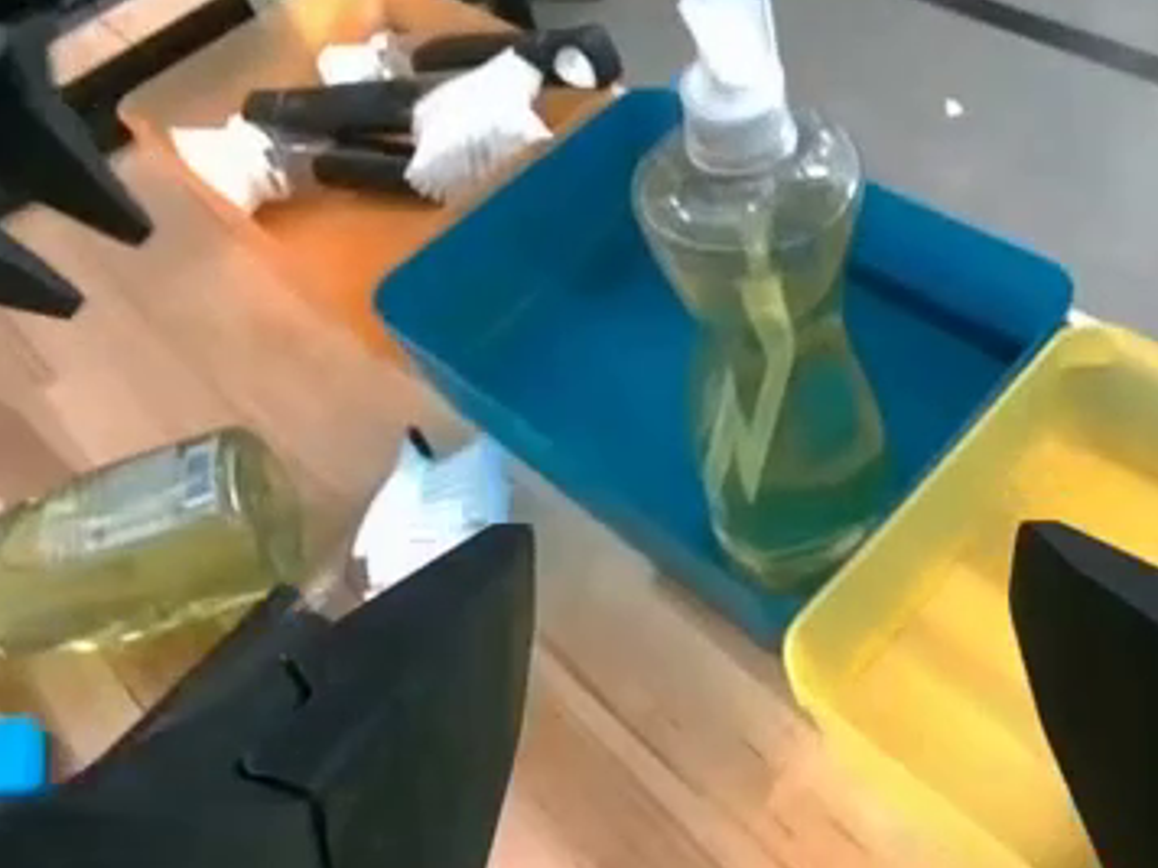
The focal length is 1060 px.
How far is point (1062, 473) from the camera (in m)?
0.431
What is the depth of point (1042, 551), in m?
0.099
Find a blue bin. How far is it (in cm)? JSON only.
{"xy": [535, 316], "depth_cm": 53.9}
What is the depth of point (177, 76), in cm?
62.9
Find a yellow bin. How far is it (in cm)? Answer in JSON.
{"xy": [1130, 447], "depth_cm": 42.2}
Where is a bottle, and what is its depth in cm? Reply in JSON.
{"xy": [167, 538], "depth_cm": 41.0}
